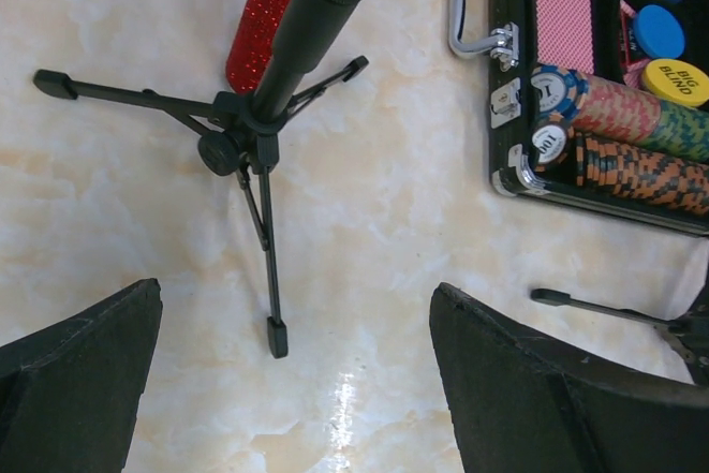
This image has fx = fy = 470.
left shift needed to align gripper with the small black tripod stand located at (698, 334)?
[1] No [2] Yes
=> 1
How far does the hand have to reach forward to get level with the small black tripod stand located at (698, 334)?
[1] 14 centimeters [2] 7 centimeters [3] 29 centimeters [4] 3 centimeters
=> 2
